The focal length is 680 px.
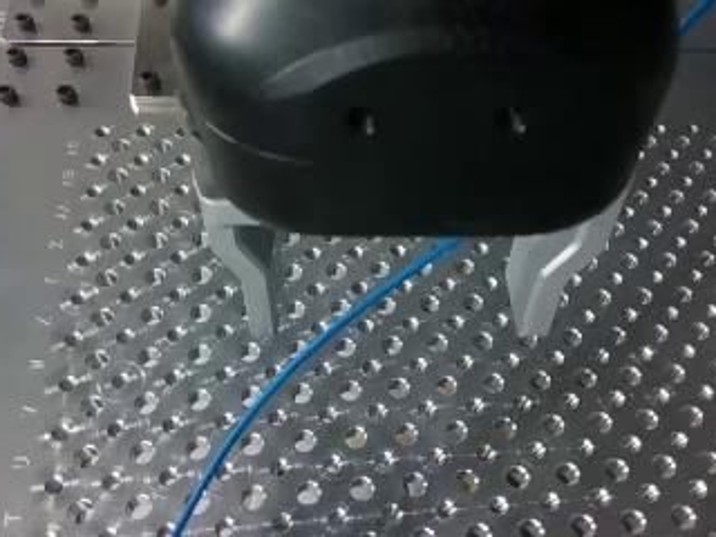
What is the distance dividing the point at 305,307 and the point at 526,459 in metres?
0.11

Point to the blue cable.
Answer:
[359, 309]

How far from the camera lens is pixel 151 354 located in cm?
27.5

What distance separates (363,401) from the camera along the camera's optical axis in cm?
27.2

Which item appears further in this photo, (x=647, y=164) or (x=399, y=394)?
(x=647, y=164)

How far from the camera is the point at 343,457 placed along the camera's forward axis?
0.845ft

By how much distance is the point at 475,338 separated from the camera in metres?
0.29

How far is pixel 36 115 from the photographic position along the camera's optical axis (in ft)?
1.14

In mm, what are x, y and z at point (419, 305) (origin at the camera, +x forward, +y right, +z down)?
(301, 27, 16)

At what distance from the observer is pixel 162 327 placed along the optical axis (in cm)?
28.2

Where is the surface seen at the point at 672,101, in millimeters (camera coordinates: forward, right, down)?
(402, 182, -97)

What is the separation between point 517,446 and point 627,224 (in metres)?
0.14

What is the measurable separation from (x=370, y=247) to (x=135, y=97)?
5.90 inches

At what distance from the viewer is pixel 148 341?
27.8 centimetres

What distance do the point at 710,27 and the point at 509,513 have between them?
0.36 metres

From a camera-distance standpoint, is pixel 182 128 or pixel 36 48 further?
pixel 36 48

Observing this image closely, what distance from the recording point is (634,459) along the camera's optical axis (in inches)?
10.58

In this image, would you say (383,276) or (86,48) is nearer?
(383,276)
